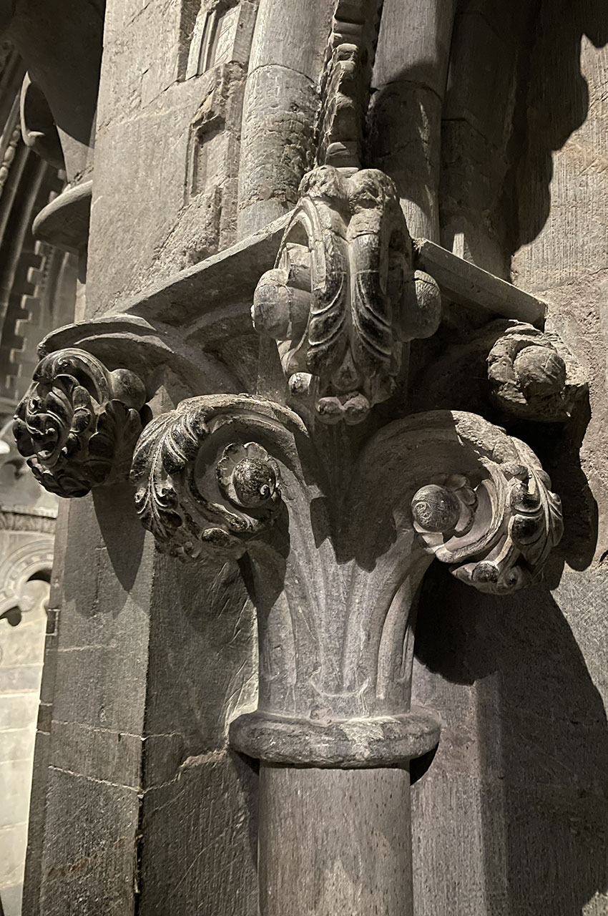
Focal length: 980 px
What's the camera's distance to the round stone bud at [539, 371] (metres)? 1.01
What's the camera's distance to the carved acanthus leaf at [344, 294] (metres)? 0.85
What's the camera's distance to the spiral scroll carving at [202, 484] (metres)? 0.96
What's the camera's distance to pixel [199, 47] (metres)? 1.25
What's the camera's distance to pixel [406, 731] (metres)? 1.01
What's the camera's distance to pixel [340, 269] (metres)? 0.86
